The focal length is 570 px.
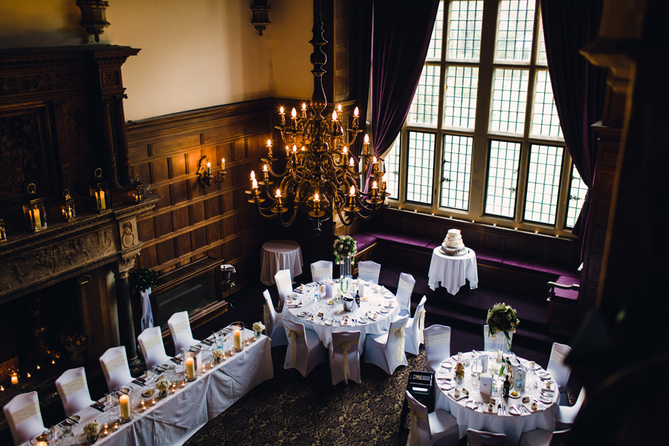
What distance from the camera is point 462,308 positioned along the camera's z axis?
987 cm

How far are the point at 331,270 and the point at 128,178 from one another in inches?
145

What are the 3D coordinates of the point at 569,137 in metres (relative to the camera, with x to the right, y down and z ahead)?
(3.83, -1.40, 9.36)

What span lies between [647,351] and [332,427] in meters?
6.53

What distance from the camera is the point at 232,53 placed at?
10.1 metres

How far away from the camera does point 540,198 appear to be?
33.7ft

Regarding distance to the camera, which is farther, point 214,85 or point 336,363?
point 214,85

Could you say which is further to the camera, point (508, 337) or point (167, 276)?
point (167, 276)

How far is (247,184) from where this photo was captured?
1066 cm

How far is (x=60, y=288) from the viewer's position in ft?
26.1

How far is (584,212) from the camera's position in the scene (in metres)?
9.40

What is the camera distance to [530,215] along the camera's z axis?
10438 mm

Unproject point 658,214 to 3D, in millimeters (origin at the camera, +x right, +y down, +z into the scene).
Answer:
(689, -18, 1218)

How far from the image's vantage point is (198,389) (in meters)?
7.07

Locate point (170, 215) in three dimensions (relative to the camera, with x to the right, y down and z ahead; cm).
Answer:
(-266, -11, 932)

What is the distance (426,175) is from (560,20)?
3.71m

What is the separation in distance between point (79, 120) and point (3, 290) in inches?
87.3

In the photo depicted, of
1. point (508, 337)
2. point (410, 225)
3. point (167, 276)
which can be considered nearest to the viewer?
point (508, 337)

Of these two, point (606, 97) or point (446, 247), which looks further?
point (446, 247)

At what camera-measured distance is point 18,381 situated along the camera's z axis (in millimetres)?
7625

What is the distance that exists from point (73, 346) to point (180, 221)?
8.39 feet

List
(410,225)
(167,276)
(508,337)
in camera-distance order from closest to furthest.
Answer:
(508,337) → (167,276) → (410,225)

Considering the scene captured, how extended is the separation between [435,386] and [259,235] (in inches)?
211
